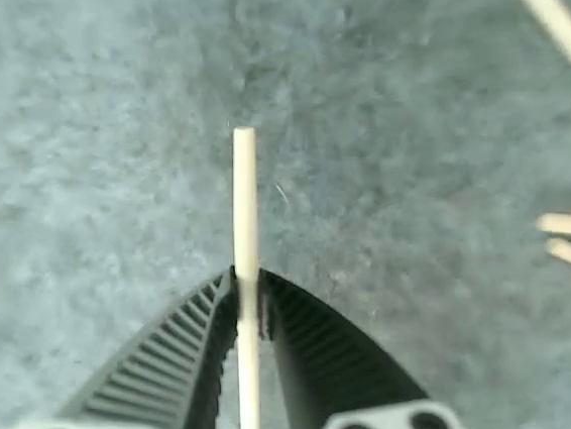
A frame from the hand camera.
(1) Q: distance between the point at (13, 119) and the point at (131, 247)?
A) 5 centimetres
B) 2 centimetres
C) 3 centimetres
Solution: A
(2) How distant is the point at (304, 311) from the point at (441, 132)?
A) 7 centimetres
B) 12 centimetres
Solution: A
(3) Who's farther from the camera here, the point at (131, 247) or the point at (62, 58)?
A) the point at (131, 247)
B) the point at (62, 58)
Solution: A
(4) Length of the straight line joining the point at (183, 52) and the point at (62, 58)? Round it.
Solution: 3 centimetres
